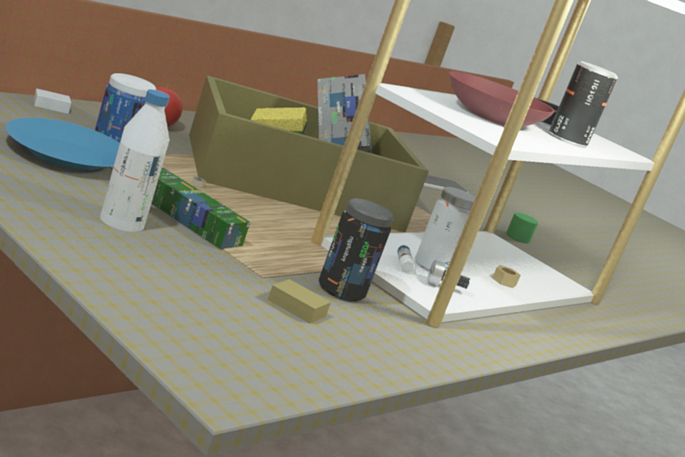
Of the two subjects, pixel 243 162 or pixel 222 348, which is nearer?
pixel 222 348

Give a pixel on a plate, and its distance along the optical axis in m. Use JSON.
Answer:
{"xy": [64, 143], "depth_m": 1.546}

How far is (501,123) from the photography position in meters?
1.46

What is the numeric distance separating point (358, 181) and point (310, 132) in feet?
0.82

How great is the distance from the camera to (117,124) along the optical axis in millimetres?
1629

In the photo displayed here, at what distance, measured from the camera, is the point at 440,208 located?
150.3 centimetres

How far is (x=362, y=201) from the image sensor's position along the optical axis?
1.35 metres

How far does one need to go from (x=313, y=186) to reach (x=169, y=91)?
36.3cm

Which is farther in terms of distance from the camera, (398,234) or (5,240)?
(398,234)

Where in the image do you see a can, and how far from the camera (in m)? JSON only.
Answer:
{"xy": [582, 104], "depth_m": 1.491}

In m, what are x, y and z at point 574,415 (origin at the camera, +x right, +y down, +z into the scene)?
(0.756, 0.609, 3.157)

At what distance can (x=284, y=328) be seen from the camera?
3.923 feet

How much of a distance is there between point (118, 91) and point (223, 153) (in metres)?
0.21

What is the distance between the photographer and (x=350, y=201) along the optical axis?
1328 mm

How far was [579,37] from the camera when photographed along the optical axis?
12.680 ft

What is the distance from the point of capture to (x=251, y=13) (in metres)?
4.05

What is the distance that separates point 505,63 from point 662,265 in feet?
6.39

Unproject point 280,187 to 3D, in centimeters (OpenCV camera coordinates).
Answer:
(-10.6, -7.0, 164.3)

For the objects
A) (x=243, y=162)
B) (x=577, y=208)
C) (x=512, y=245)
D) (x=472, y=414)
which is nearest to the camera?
(x=243, y=162)
